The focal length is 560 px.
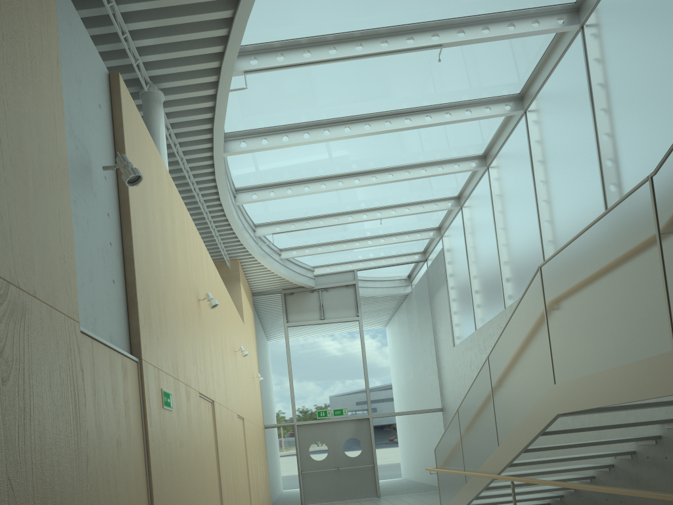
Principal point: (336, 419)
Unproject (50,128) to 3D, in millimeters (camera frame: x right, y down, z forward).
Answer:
(-1367, -1393, 2672)

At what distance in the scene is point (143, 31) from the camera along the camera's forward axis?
17.0 feet

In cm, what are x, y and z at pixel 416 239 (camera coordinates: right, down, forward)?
(190, -430, 1329)

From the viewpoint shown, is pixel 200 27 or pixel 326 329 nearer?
pixel 200 27

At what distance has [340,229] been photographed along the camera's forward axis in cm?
1236

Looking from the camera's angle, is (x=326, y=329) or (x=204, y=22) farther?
(x=326, y=329)

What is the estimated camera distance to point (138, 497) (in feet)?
11.7

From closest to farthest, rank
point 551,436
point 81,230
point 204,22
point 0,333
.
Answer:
point 0,333 → point 81,230 → point 204,22 → point 551,436

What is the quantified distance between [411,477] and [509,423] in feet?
29.6

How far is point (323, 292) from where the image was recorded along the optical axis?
14.9 m

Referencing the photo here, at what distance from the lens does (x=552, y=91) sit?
24.2 ft

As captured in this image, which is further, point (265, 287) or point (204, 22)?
point (265, 287)

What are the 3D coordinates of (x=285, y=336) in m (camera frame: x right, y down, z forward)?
(-1.34, -2.17, 14.68)

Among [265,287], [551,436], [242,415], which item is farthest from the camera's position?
[265,287]

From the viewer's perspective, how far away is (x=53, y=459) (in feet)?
7.75

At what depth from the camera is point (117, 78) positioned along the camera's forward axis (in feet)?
13.0

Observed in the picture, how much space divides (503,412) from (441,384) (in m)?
8.85

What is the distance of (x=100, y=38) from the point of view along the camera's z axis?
517cm

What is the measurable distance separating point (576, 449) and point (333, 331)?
838 centimetres

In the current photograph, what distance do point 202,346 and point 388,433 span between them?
8.93 m

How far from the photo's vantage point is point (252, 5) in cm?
497

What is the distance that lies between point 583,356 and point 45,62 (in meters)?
3.74

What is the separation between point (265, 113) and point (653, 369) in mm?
6389
